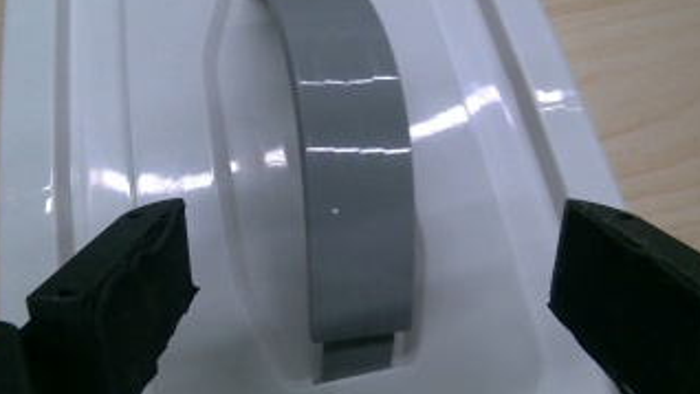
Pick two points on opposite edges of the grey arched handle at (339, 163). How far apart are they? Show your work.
True size ≈ 2.3 cm
Edges: (301, 170), (407, 151)
Size in the image = √((407 - 301)² + (170 - 151)²) = 108 px
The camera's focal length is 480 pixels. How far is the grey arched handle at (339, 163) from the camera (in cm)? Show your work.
Depth = focal length × true size / size in the image = 480 × 2.3 / 108 = 10.2 cm
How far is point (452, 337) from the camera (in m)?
0.133
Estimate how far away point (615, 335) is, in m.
0.078
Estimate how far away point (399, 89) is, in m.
0.104
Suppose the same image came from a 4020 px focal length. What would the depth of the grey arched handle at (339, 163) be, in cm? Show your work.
Depth = focal length × true size / size in the image = 4020 × 2.3 / 108 = 85.6 cm
